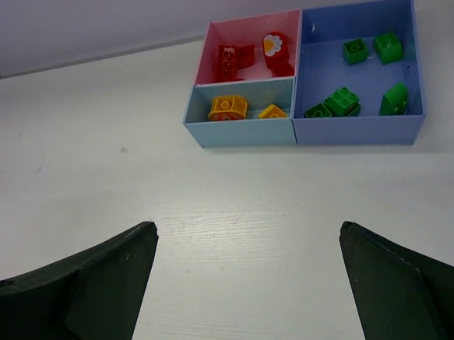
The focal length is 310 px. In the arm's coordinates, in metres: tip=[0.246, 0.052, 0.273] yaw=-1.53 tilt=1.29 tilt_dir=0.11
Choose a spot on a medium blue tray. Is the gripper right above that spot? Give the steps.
Medium blue tray: at (358, 131)
Where the gripper would land: (302, 288)
Error right in the image ≈ 0.094 m
Error up in the image ≈ 0.199 m
Image right, in the arm's axes = (cos(yaw), sin(yaw)) = (cos(-1.53), sin(-1.53)) = (0.041, -0.999)
Image up, in the arm's axes = (-sin(yaw), cos(yaw)) = (0.999, 0.041)
Move = error right × image right + error up × image up = 0.094 × (0.041, -0.999) + 0.199 × (0.999, 0.041) = (0.203, -0.086) m
Goal = tip + move = (0.246, 0.052) + (0.203, -0.086) = (0.449, -0.034) m
Length of the move = √(0.203² + (-0.086)²) = 0.220 m
Lined up (within 0.02 m)? 0.220 ≥ 0.02, so no
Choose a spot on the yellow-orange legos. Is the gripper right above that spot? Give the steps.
Yellow-orange legos: at (227, 106)
Where the gripper would land: (302, 288)
Error right in the image ≈ -0.095 m
Error up in the image ≈ 0.276 m
Image right, in the arm's axes = (cos(yaw), sin(yaw)) = (cos(-1.53), sin(-1.53)) = (0.041, -0.999)
Image up, in the arm's axes = (-sin(yaw), cos(yaw)) = (0.999, 0.041)
Move = error right × image right + error up × image up = -0.095 × (0.041, -0.999) + 0.276 × (0.999, 0.041) = (0.272, 0.106) m
Goal = tip + move = (0.246, 0.052) + (0.272, 0.106) = (0.518, 0.158) m
Length of the move = √(0.272² + 0.106²) = 0.292 m
Lined up (within 0.02 m)? 0.292 ≥ 0.02, so no
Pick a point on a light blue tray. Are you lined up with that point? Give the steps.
Light blue tray: at (241, 134)
Where the gripper would land: (302, 288)
Error right in the image ≈ -0.072 m
Error up in the image ≈ 0.223 m
Image right, in the arm's axes = (cos(yaw), sin(yaw)) = (cos(-1.53), sin(-1.53)) = (0.041, -0.999)
Image up, in the arm's axes = (-sin(yaw), cos(yaw)) = (0.999, 0.041)
Move = error right × image right + error up × image up = -0.072 × (0.041, -0.999) + 0.223 × (0.999, 0.041) = (0.220, 0.081) m
Goal = tip + move = (0.246, 0.052) + (0.220, 0.081) = (0.466, 0.133) m
Length of the move = √(0.220² + 0.081²) = 0.234 m
Lined up (within 0.02 m)? 0.234 ≥ 0.02, so no
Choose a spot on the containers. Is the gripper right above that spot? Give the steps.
Containers: at (297, 93)
Where the gripper would land: (302, 288)
Error right in the image ≈ 0.018 m
Error up in the image ≈ 0.262 m
Image right, in the arm's axes = (cos(yaw), sin(yaw)) = (cos(-1.53), sin(-1.53)) = (0.041, -0.999)
Image up, in the arm's axes = (-sin(yaw), cos(yaw)) = (0.999, 0.041)
Move = error right × image right + error up × image up = 0.018 × (0.041, -0.999) + 0.262 × (0.999, 0.041) = (0.262, -0.007) m
Goal = tip + move = (0.246, 0.052) + (0.262, -0.007) = (0.508, 0.045) m
Length of the move = √(0.262² + (-0.007)²) = 0.262 m
Lined up (within 0.02 m)? 0.262 ≥ 0.02, so no
